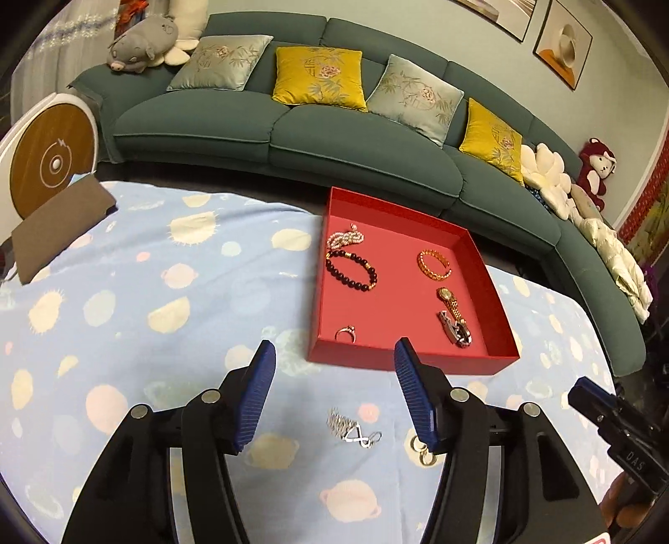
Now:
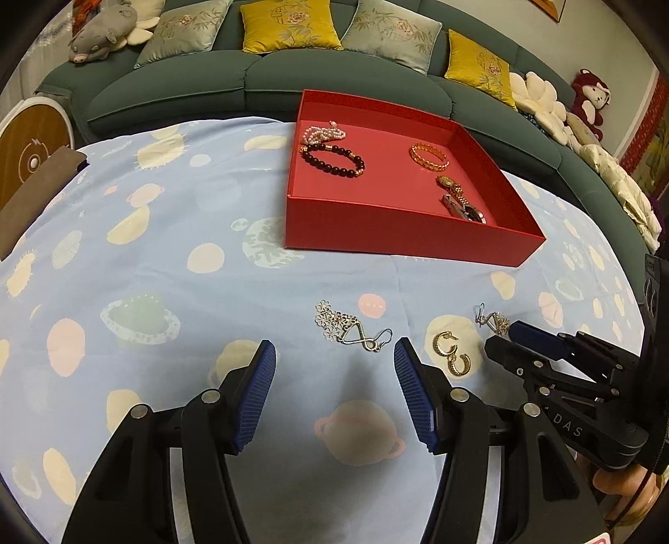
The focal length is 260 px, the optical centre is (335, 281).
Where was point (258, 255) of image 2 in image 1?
[284, 363]
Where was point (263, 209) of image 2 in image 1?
[289, 318]
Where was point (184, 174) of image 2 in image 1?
[217, 263]
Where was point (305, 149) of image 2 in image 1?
[328, 256]
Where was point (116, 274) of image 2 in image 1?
[157, 356]
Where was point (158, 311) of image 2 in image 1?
hidden
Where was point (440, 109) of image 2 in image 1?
[451, 188]
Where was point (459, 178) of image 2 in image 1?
[458, 287]
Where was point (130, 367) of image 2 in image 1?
hidden
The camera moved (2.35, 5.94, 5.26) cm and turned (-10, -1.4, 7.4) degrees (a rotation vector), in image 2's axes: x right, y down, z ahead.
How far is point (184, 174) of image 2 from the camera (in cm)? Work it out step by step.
Same point in image 1: (217, 263)
Lens distortion: too large to triangulate
Depth by eye: about 22.0 cm
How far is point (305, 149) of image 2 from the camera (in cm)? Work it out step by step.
Same point in image 1: (328, 256)
Lens distortion: too large to triangulate
Depth by eye: about 25.5 cm
